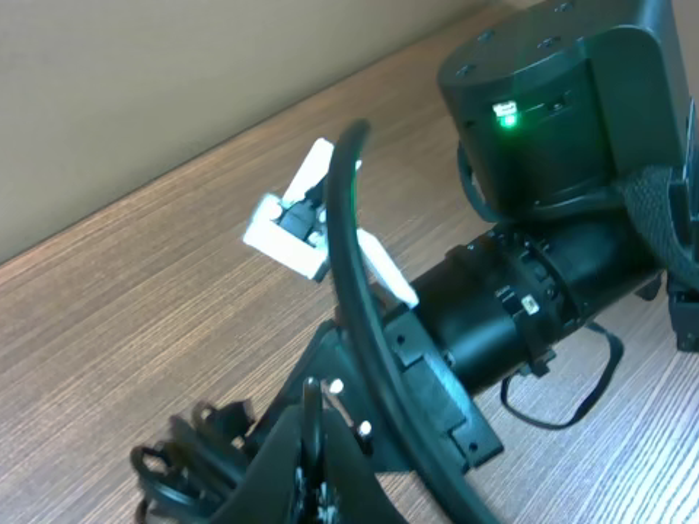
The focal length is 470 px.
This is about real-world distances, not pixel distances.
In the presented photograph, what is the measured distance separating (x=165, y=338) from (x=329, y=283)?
0.537 feet

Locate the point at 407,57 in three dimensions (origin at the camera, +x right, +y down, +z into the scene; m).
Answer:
(0.083, -0.300, 0.698)

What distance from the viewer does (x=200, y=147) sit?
0.534 meters

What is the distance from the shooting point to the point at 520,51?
15.5 cm

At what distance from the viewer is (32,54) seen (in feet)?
1.066

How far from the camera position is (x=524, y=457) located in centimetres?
41.9

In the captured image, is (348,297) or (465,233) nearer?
(348,297)

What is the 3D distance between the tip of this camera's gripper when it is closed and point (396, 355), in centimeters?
7.6

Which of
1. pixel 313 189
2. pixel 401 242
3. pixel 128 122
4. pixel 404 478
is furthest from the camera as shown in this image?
pixel 401 242

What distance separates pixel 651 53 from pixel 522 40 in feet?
0.130

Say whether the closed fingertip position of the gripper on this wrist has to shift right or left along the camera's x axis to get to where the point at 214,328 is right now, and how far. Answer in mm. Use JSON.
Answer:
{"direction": "left", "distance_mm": 116}

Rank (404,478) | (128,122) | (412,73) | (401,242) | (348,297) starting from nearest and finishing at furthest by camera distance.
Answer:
(348,297), (404,478), (128,122), (401,242), (412,73)

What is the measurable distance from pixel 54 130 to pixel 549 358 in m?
0.405

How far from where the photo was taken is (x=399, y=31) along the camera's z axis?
68.6 cm

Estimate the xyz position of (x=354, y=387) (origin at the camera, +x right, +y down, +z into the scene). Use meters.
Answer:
(0.002, 0.051, 0.190)

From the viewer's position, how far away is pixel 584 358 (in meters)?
0.484

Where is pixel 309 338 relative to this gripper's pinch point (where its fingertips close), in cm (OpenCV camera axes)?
(-3.0, 3.7, 34.3)

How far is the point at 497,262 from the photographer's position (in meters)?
0.195

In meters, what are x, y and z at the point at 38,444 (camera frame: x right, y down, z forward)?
(-0.241, 0.142, 0.347)

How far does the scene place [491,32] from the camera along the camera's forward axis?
0.179m

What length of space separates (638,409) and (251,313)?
0.380m

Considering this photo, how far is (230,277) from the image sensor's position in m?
0.455

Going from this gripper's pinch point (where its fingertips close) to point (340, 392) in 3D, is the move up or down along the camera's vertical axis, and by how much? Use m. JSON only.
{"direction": "down", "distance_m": 0.019}

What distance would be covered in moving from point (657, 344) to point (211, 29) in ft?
1.797

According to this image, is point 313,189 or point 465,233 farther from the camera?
point 465,233

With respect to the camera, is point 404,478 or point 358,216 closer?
point 404,478

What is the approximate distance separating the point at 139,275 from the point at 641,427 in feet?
1.619
